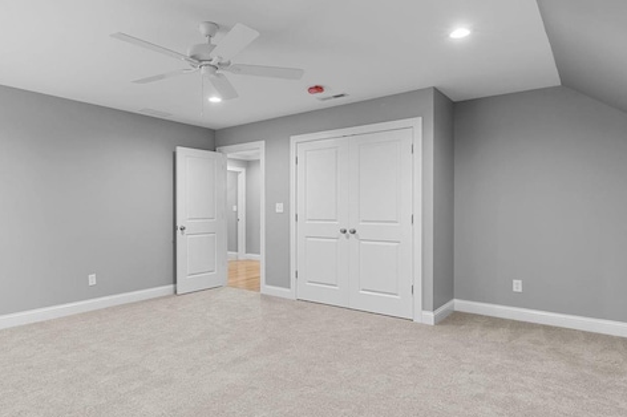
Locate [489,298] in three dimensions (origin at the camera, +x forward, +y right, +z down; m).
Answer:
(4.63, 1.90, 0.98)

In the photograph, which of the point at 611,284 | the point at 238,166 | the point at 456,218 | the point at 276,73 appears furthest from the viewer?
the point at 238,166

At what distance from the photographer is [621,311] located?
13.2 ft

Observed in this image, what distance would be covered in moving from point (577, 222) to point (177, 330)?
4050 millimetres

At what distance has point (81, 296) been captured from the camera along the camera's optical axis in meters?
4.48

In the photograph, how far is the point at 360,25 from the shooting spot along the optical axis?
2.76 metres

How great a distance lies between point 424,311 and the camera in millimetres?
4296

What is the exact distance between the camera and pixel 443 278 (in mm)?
4526

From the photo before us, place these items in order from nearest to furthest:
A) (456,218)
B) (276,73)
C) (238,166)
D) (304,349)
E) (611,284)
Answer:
(276,73)
(304,349)
(611,284)
(456,218)
(238,166)

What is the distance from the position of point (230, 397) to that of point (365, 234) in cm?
262

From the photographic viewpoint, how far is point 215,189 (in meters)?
5.98

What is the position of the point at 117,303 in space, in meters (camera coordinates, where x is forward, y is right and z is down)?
(4.81, -2.43, 1.17)

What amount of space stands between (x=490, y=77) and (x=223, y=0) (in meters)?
2.69

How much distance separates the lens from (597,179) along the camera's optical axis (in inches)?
162

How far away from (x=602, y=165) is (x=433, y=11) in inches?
103

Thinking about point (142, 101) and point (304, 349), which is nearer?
point (304, 349)

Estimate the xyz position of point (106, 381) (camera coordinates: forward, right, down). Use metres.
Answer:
(2.66, -1.42, 1.19)

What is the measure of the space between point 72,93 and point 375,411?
4203 mm

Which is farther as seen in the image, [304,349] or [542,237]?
[542,237]

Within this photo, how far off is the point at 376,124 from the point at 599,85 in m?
1.96

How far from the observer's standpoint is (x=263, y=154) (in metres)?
5.59

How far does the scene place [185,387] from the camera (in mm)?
2630
